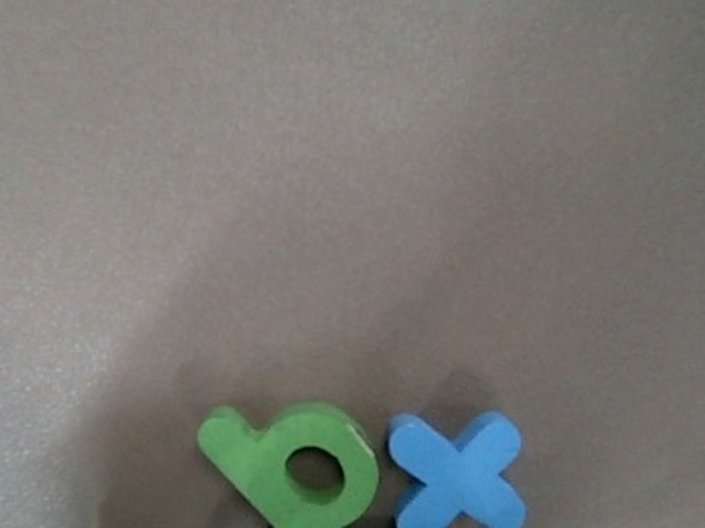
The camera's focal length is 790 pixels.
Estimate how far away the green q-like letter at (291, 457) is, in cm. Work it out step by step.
True span: about 2.4 cm
Edges: (247, 500), (341, 411)
Apparent span = sqrt((341 - 247)^2 + (500 - 411)^2) = 129 px
Distance = focal length * true span / apparent span = 790 * 2.4 / 129 = 14.7 cm
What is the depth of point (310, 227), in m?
0.15
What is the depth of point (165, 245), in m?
0.15
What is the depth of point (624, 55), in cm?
14.2
